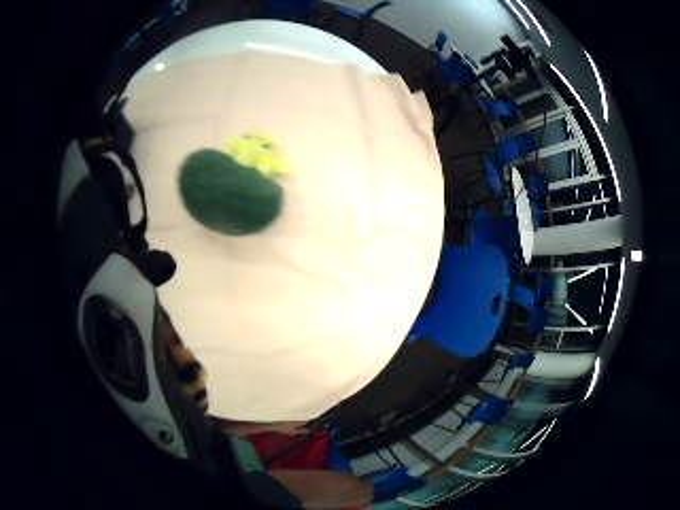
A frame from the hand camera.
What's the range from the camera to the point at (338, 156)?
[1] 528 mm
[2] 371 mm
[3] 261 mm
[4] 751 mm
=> [3] 261 mm
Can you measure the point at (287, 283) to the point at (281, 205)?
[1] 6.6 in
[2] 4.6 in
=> [2] 4.6 in
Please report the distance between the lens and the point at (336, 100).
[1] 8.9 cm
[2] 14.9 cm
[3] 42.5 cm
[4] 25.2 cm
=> [4] 25.2 cm
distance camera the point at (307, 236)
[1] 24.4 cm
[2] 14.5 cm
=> [1] 24.4 cm
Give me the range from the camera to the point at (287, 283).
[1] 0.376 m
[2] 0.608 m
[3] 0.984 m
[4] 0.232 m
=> [4] 0.232 m
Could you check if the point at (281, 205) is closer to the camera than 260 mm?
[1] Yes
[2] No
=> [1] Yes
